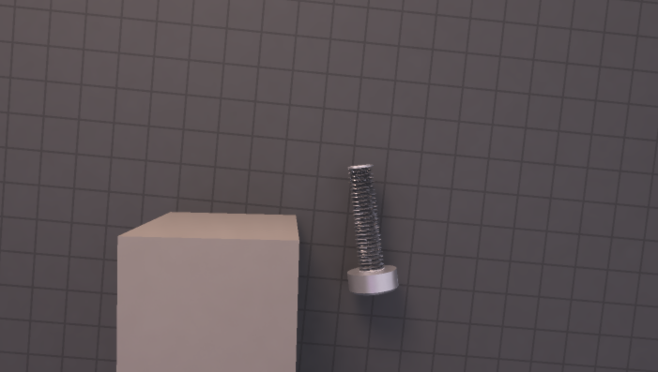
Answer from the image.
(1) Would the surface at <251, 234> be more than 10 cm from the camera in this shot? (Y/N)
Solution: Y
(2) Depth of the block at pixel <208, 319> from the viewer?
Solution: ~19.9 cm
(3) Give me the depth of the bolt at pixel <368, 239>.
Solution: ~27.6 cm
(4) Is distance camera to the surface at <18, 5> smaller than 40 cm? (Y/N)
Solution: Y
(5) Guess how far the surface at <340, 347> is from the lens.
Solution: ~29.4 cm
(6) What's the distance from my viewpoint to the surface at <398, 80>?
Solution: ~29.0 cm
